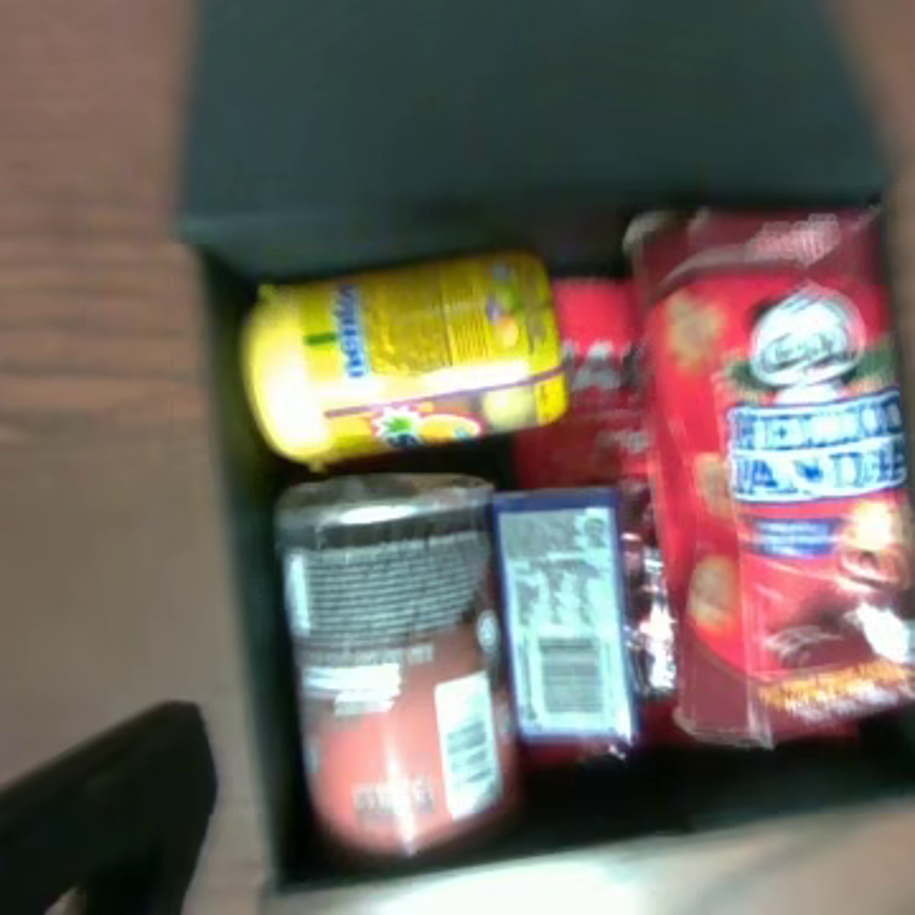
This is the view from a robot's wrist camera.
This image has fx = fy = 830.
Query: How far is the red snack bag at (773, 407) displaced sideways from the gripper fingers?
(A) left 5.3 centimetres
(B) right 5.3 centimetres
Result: (B) right 5.3 centimetres
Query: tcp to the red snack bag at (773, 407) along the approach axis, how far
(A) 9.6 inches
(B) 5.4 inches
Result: (B) 5.4 inches
